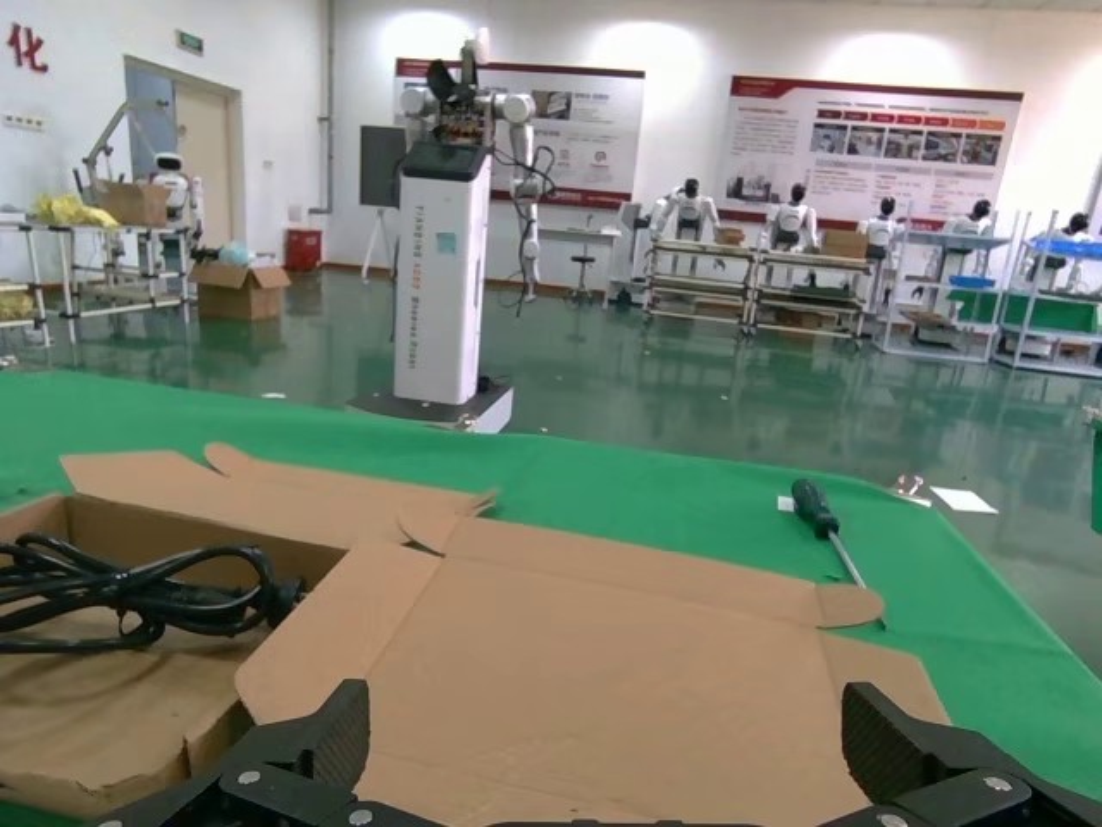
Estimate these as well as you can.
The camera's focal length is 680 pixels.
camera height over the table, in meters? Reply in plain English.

It's 0.276m up.

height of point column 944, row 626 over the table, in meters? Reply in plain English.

It's 0.000m up.

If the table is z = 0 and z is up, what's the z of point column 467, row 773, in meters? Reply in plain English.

Its height is 0.048m.

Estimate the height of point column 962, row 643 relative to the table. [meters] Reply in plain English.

Its height is 0.000m.

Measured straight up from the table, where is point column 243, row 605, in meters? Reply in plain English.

Its height is 0.037m.

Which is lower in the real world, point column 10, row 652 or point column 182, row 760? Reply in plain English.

Point column 10, row 652 is lower.

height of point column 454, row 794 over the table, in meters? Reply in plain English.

Its height is 0.049m.

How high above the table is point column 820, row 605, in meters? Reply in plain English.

Its height is 0.049m.

